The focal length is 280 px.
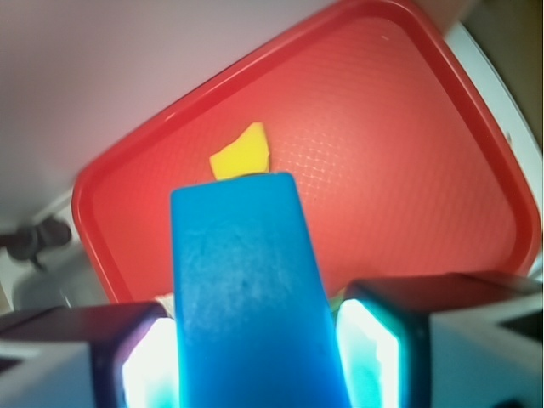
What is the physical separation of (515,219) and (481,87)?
135 millimetres

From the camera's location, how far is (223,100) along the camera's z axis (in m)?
0.295

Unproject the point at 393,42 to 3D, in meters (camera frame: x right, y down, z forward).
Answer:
(0.134, -0.164, 0.265)

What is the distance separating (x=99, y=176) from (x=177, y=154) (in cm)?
9.7

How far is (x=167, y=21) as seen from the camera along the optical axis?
0.207m

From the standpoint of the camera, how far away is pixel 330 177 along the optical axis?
278 mm

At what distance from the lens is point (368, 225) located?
10.75 inches

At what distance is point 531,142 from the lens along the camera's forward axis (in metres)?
0.252

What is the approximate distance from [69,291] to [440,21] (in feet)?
1.651

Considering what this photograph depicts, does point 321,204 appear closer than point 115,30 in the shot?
No

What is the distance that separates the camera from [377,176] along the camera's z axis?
271 millimetres

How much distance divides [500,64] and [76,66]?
0.379 metres

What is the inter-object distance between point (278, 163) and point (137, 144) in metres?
0.156

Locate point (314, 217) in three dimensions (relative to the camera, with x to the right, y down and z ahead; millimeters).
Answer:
(56, 9, 280)

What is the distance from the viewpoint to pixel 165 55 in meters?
0.236

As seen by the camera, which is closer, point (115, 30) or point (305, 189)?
point (115, 30)

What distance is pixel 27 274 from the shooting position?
1.126 ft

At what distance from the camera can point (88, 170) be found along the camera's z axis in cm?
31.1

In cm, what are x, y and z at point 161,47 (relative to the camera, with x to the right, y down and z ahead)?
(-8.1, -13.3, 22.5)

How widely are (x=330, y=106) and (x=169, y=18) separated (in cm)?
16.3
